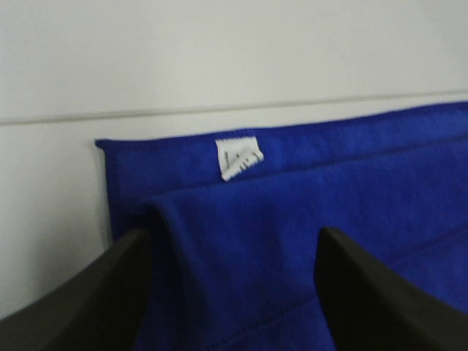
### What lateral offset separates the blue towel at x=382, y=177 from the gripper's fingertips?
9.3cm to the right

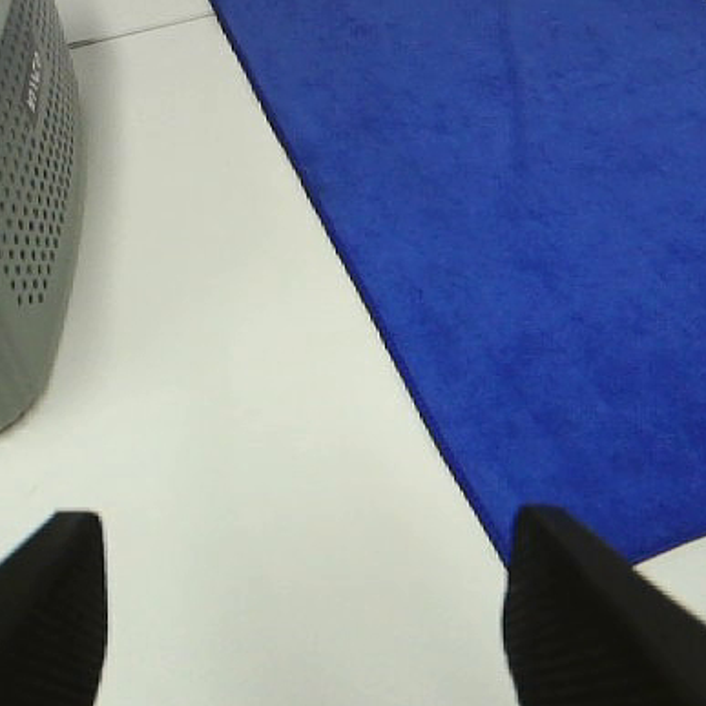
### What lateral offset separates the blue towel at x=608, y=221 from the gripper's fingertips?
18.0cm to the right

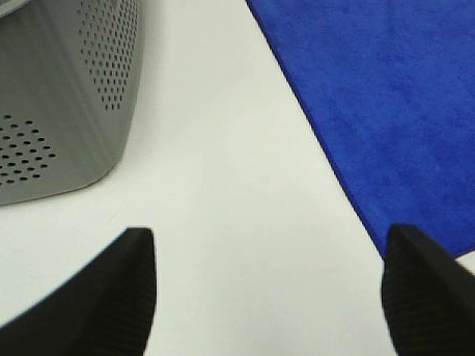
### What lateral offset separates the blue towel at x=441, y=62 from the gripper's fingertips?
18.0cm to the right

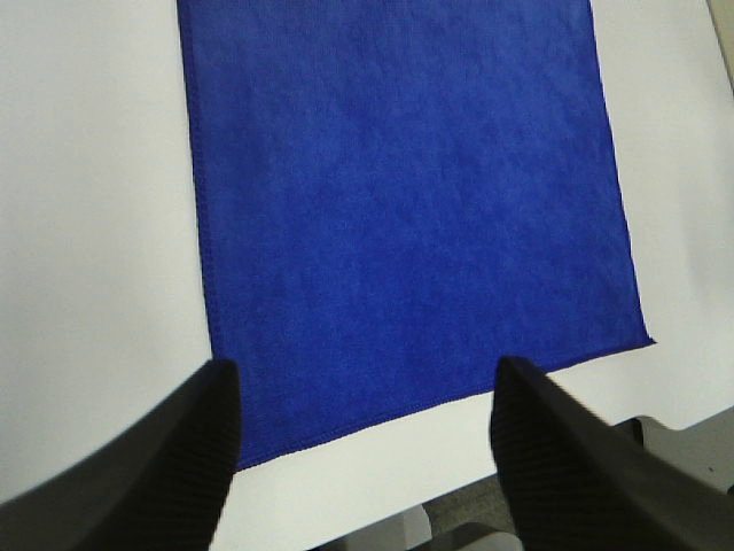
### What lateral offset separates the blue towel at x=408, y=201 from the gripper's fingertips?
2.9cm to the right

